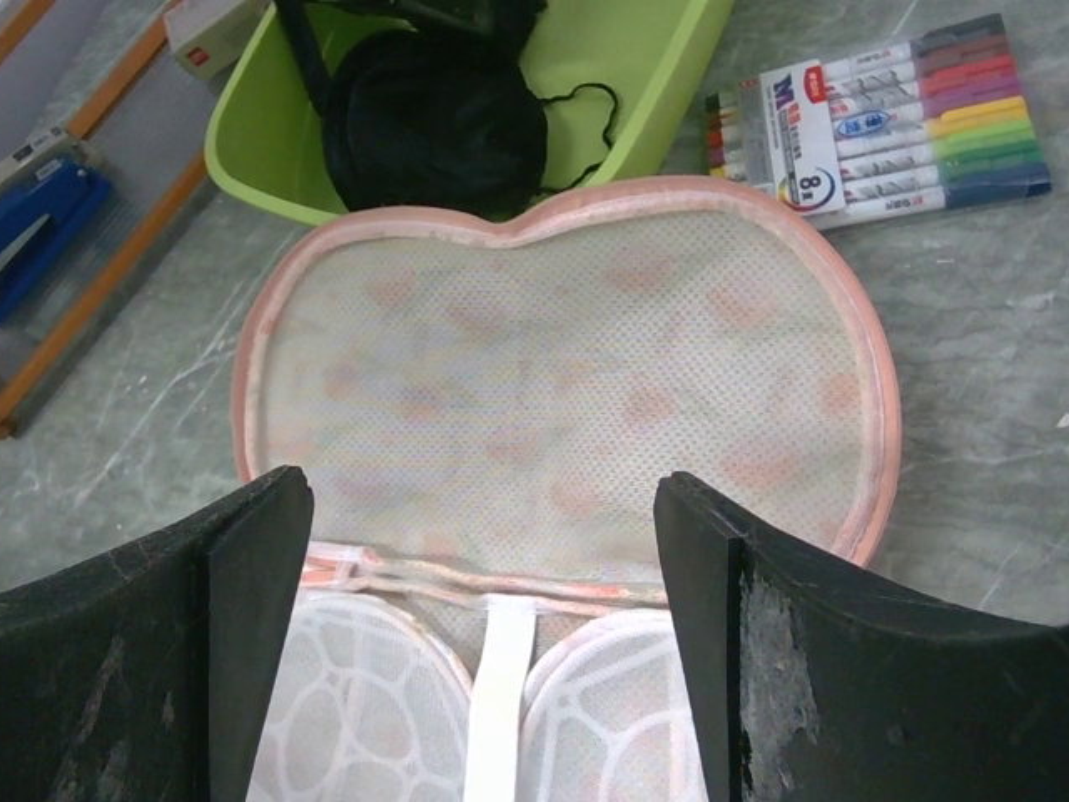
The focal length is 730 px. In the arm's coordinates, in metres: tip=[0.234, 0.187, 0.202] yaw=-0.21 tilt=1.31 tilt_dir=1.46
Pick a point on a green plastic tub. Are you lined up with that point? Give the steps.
Green plastic tub: at (635, 45)
Where the gripper would land if lowered straight down: (665, 612)
Gap right in the picture ≈ 0.014 m, ignoring height (the point only appears left of the landing spot because of the viewpoint)
Gap up in the picture ≈ 0.324 m
Picture right, in the arm's axes = (cos(yaw), sin(yaw)) = (cos(-0.21), sin(-0.21)) = (0.978, -0.208)
Picture up, in the arm's axes = (-sin(yaw), cos(yaw)) = (0.208, 0.978)
Move = gap right · picture right + gap up · picture up = 0.014 · (0.978, -0.208) + 0.324 · (0.208, 0.978) = (0.081, 0.314) m
Target = tip + move = (0.234, 0.187) + (0.081, 0.314) = (0.315, 0.501) m
Length of the move = √(0.081² + 0.314²) = 0.324 m
Lined up (within 0.02 m)? 0.324 ≥ 0.02, so no
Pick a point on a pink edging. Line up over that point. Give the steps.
Pink edging: at (617, 201)
Where the gripper would land if lowered straight down: (665, 612)
Gap right in the picture ≈ 0.011 m, ignoring height (the point only appears left of the landing spot because of the viewpoint)
Gap up in the picture ≈ 0.150 m
Picture right, in the arm's axes = (cos(yaw), sin(yaw)) = (cos(-0.21), sin(-0.21)) = (0.978, -0.208)
Picture up, in the arm's axes = (-sin(yaw), cos(yaw)) = (0.208, 0.978)
Move = gap right · picture right + gap up · picture up = 0.011 · (0.978, -0.208) + 0.150 · (0.208, 0.978) = (0.042, 0.144) m
Target = tip + move = (0.234, 0.187) + (0.042, 0.144) = (0.276, 0.331) m
Length of the move = √(0.042² + 0.144²) = 0.150 m
Already lined up (within 0.02 m)? 0.150 ≥ 0.02, so no
